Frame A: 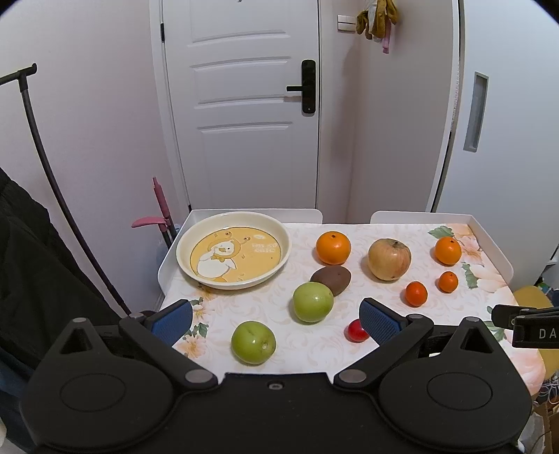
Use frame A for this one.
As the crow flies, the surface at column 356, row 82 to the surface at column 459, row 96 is 80.0 cm.
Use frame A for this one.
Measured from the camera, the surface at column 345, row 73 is 103.8 cm away.
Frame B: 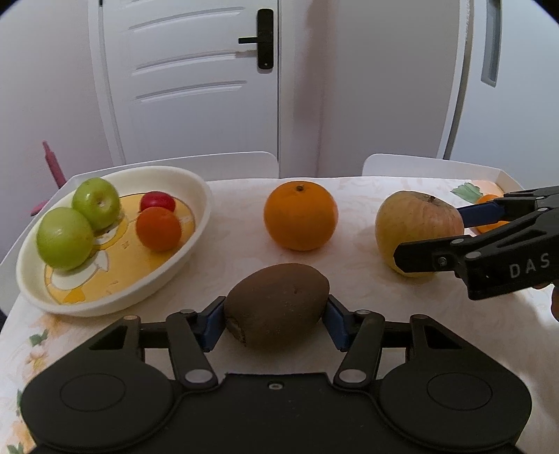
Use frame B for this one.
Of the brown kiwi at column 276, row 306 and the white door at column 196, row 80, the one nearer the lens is the brown kiwi.
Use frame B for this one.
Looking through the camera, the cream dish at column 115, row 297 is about 13.3 cm away.
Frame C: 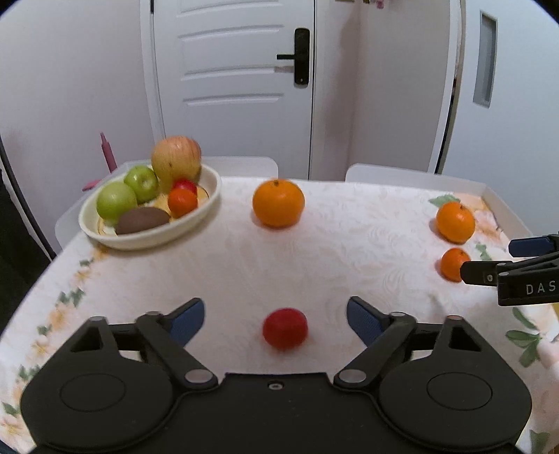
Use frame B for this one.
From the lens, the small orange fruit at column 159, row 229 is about 18.7 cm away.
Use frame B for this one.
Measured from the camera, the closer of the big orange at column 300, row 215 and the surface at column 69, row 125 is the big orange at column 300, row 215.
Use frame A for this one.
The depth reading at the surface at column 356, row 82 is 105.9 cm.
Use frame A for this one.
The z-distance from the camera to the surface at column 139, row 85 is 92.6 cm.
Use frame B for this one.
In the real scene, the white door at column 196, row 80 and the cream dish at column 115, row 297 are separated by 107.8 cm, point to point.
